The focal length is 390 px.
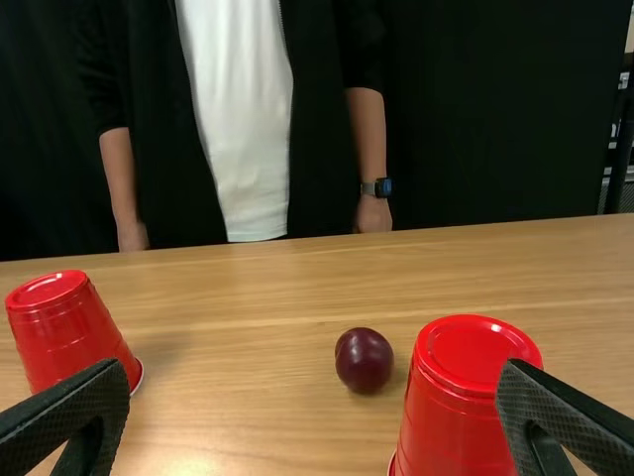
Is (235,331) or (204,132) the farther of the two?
(204,132)

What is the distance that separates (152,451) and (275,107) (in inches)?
19.77

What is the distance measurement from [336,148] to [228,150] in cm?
18.3

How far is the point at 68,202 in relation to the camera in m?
0.827

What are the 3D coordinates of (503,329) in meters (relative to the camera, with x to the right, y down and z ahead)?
(0.106, 0.050, 0.210)

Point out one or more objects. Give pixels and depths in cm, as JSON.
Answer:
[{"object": "dark red ball", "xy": [364, 360], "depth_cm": 31.5}]

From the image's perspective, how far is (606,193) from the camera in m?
0.890

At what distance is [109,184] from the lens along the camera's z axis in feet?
2.412

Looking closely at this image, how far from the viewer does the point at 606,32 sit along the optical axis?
728 millimetres

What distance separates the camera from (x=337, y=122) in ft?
2.124

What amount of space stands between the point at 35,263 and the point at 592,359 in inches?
32.54

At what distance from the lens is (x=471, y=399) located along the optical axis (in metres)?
0.178

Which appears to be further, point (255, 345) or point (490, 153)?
point (490, 153)

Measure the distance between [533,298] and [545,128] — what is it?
0.532m

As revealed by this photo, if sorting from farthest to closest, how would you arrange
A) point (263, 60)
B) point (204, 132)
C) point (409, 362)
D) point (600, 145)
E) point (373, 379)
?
point (600, 145) > point (204, 132) > point (263, 60) > point (409, 362) > point (373, 379)

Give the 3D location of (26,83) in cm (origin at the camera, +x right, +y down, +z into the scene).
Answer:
(-54.7, -30.0, 73.1)

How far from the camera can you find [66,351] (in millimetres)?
315

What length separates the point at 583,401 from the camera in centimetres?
6.8
